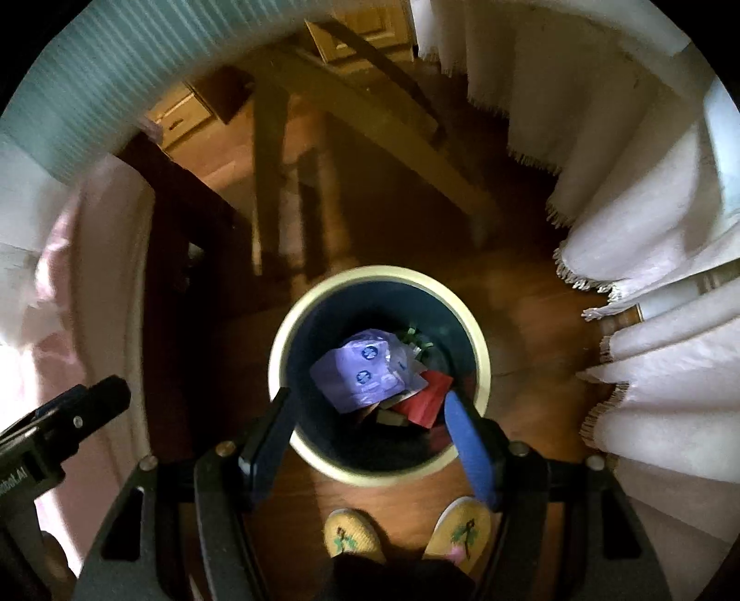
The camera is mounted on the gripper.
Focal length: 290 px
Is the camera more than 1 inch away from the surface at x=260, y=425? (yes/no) Yes.
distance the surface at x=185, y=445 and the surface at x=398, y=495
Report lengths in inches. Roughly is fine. 17 inches.
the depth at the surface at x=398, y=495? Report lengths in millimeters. 475 millimeters.
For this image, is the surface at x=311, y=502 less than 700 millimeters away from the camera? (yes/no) Yes.
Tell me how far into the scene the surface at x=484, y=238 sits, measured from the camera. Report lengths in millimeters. 529 millimeters.
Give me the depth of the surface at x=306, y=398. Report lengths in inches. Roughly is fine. 14 inches.
